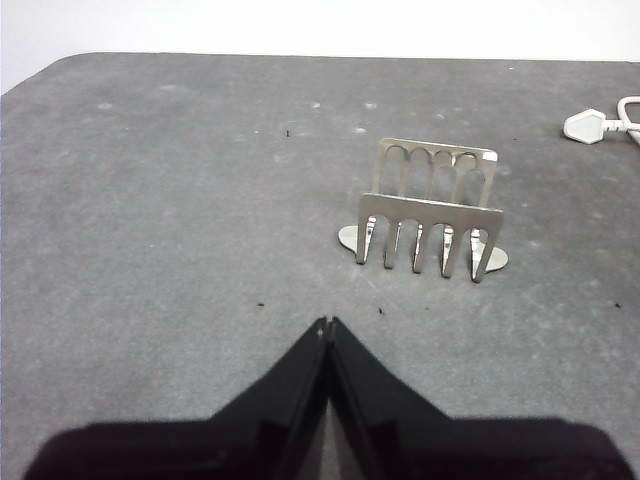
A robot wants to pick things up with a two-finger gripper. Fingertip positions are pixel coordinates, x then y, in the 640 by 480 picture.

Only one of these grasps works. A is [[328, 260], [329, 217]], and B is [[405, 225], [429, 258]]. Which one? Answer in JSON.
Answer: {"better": "B", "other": "misses"}

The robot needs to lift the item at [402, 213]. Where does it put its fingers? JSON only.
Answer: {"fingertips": [[437, 228], [440, 258]]}

